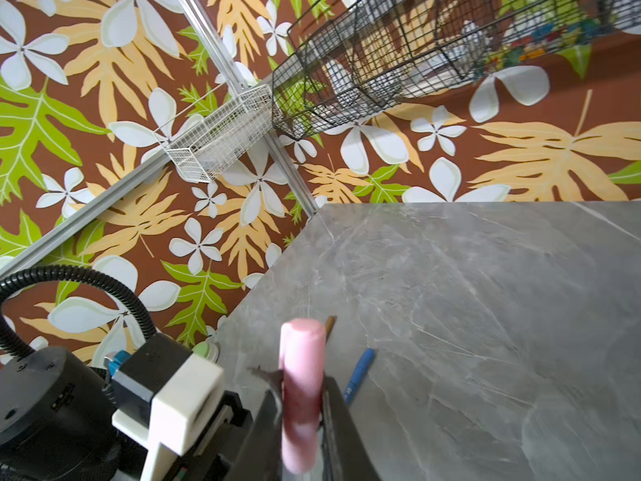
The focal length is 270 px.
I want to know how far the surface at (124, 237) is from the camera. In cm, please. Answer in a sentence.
The surface at (124, 237) has a depth from the camera of 61.5 cm.
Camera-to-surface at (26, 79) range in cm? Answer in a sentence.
Relative to the camera, the surface at (26, 79) sits at a depth of 48.5 cm.
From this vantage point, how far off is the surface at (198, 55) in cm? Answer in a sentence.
The distance from the camera to the surface at (198, 55) is 69.9 cm.
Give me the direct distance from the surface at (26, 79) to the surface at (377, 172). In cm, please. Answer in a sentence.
Going straight from the surface at (26, 79) to the surface at (377, 172) covers 76.7 cm.
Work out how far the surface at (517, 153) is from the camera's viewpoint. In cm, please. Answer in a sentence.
The estimated depth of the surface at (517, 153) from the camera is 48.5 cm.
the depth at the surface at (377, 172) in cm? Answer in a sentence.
The range from the camera to the surface at (377, 172) is 70.2 cm.
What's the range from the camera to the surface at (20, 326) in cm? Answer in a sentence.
The surface at (20, 326) lies at roughly 50.4 cm from the camera.
